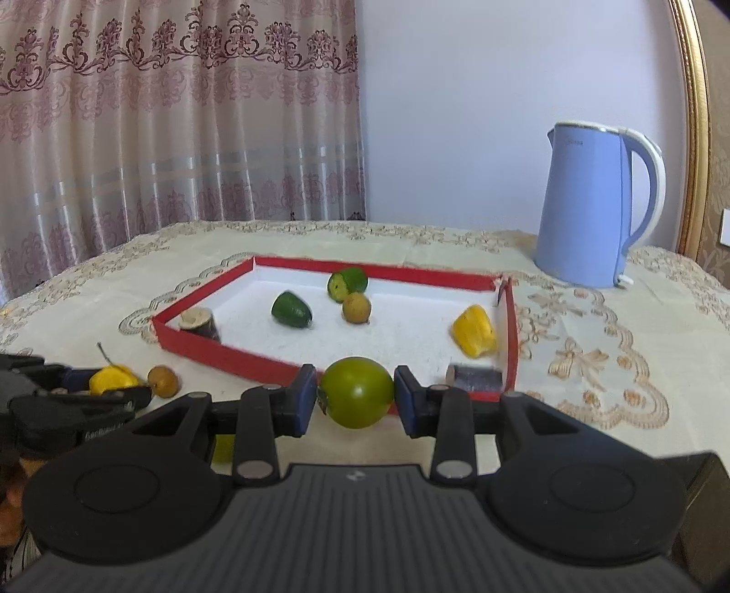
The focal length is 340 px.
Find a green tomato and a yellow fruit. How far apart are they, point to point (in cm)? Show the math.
Green tomato: at (356, 387), depth ≈ 12.4 cm
Yellow fruit: at (472, 330), depth ≈ 27.6 cm
Difference across the image ≈ 10.0 cm
Depth difference = 27.6 - 12.4 = 15.2 cm
Total distance = sqrt(difference across the image^2 + depth difference^2) = sqrt(10.0^2 + 15.2^2) = 18.2 cm
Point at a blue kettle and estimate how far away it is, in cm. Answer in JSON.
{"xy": [584, 239], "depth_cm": 39.0}
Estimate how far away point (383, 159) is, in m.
1.351
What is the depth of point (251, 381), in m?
0.260
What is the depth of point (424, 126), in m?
1.187
